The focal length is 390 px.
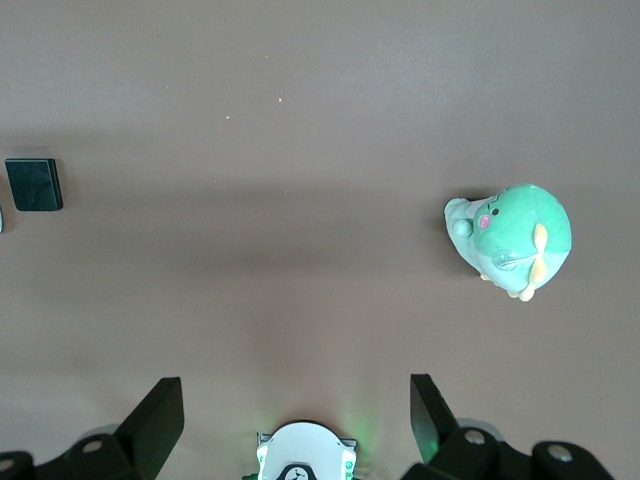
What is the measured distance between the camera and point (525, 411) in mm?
677

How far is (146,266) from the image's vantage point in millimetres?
654

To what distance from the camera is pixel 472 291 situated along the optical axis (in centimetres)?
62.1

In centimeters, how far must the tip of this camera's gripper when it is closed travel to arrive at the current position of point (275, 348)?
53.7

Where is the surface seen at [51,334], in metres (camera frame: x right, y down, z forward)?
(-0.501, 0.172, 0.709)

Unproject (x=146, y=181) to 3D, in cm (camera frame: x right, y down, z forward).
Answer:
(-27.9, -9.5, 61.2)

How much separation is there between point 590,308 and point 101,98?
0.829 meters

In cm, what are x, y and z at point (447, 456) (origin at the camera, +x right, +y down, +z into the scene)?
(3.2, 5.4, 9.7)

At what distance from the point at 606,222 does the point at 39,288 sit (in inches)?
37.06

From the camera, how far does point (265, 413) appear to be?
72.3 cm

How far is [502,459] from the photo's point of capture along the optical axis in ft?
0.324

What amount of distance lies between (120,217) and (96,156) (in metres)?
0.101

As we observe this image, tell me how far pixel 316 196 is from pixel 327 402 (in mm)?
380

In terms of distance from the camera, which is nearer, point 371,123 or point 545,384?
point 371,123

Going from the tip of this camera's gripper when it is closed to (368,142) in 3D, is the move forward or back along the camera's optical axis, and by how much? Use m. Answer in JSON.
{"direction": "forward", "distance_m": 0.404}

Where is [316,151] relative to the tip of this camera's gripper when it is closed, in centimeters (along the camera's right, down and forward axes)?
(0.2, -19.4, 41.4)

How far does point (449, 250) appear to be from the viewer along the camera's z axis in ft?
1.981

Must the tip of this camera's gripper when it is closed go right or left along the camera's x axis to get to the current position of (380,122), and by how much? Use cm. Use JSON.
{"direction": "right", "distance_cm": 9.5}

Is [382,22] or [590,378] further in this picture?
[590,378]

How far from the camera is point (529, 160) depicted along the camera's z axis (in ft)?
1.823

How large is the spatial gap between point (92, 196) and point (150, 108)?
0.585 ft

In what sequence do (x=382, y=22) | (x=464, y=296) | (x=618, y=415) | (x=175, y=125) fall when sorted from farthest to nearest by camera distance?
(x=618, y=415), (x=464, y=296), (x=175, y=125), (x=382, y=22)

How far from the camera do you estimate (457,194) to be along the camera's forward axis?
22.76 inches

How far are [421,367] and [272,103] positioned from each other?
0.497m

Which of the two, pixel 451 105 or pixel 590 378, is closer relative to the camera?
pixel 451 105

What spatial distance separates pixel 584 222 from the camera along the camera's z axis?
57.4 cm

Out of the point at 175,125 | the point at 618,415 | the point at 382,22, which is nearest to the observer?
the point at 382,22
